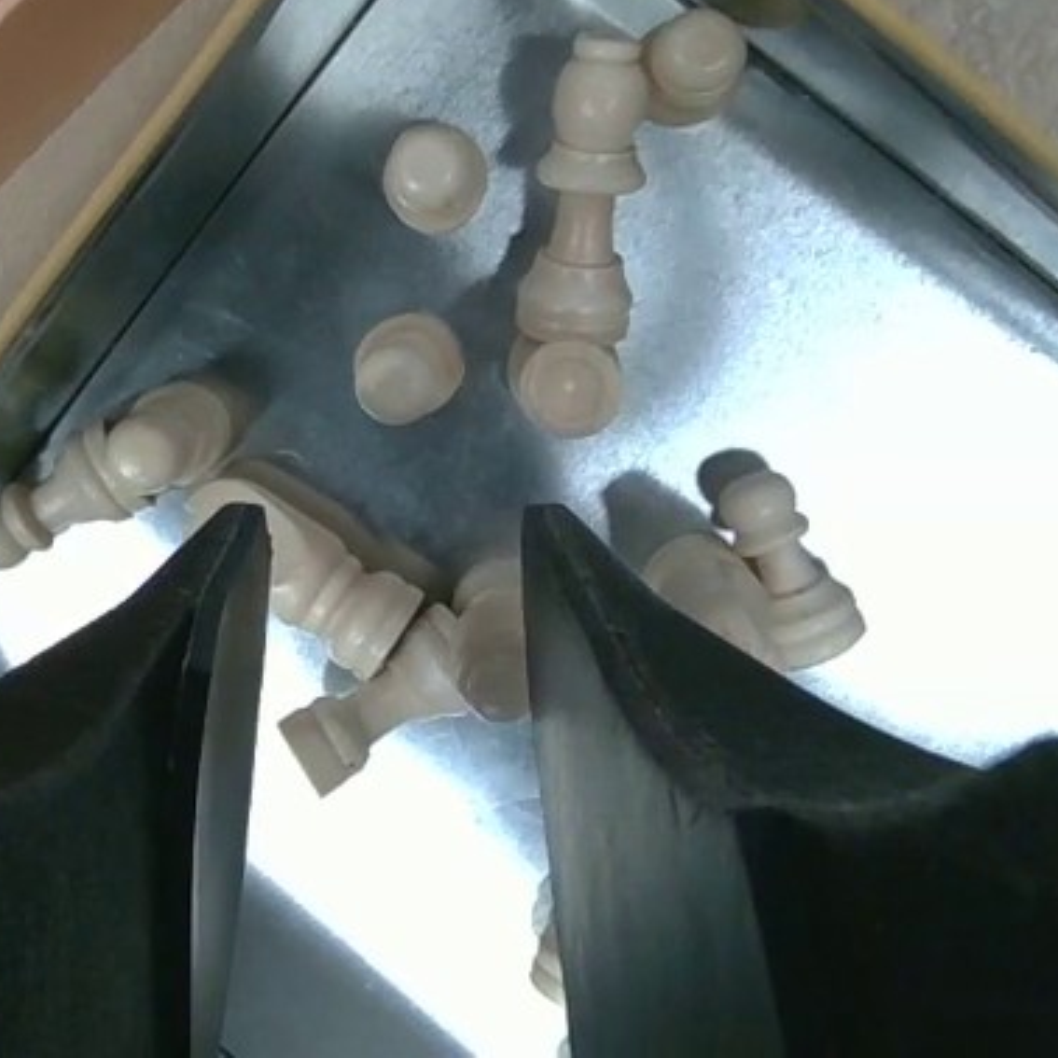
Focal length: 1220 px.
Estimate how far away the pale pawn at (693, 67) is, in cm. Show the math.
Physical span ≈ 1.2 cm
Opposite edges: (647, 67), (743, 67)
Apparent span = 743 − 647 = 96 px
Depth = focal length × physical span ÷ apparent span = 1220 × 1.2 ÷ 96 = 15.2 cm
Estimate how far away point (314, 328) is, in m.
0.193
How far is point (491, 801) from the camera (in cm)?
19.8
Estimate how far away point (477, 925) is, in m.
0.201
